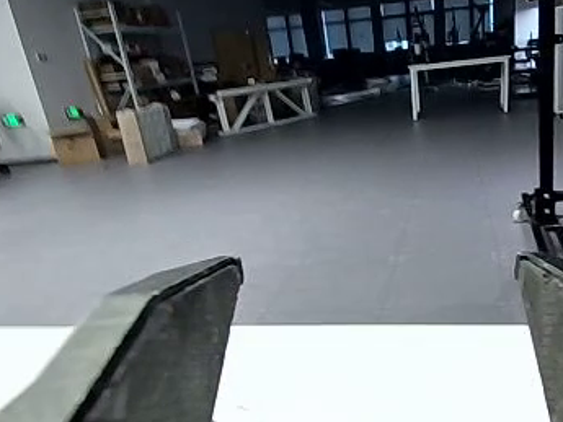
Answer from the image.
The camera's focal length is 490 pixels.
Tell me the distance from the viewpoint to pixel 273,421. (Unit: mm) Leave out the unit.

292

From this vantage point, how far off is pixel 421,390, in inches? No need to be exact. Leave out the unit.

11

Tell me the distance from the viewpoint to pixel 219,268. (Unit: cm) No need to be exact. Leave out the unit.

10

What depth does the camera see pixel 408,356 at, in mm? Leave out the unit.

318

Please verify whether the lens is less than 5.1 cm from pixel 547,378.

no

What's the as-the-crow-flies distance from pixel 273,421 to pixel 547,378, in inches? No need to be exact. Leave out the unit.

9

